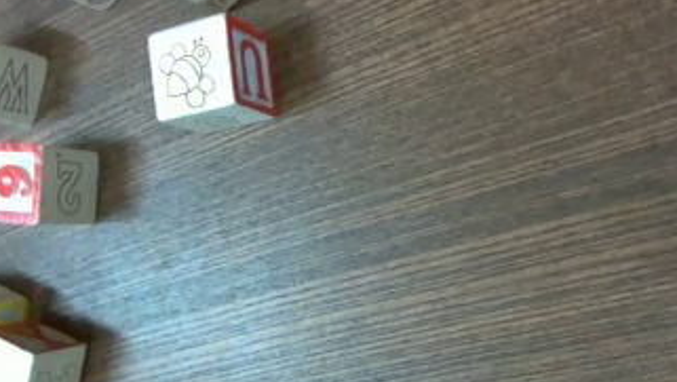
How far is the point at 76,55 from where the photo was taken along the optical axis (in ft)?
0.93

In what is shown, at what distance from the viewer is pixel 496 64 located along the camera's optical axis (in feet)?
0.72

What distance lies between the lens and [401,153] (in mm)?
229

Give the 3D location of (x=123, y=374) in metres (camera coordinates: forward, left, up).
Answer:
(0.268, 0.087, -0.074)

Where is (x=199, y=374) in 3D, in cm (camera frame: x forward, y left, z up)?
(25.5, 5.3, -7.0)

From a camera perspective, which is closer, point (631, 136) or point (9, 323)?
point (631, 136)

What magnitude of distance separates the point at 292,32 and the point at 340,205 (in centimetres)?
6.4

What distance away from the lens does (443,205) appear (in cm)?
22.3

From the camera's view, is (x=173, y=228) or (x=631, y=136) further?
(x=173, y=228)

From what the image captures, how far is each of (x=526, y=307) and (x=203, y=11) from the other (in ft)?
0.52

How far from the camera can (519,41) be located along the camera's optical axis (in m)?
0.22

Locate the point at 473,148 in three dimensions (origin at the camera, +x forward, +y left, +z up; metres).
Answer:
(0.221, -0.043, 0.013)

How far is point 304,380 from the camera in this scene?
0.24m

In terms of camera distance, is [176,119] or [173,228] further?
[173,228]

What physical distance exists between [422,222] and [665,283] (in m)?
0.07

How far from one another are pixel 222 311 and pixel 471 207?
0.10 meters

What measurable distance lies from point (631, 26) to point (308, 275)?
0.418 feet

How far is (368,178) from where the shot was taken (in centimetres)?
23.3

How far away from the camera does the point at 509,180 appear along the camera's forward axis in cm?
21.6

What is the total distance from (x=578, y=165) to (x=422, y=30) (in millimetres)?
66

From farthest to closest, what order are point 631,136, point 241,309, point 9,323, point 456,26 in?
point 9,323 → point 241,309 → point 456,26 → point 631,136

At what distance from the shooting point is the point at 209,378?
25.3cm

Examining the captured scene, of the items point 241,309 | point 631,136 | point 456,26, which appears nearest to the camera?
point 631,136
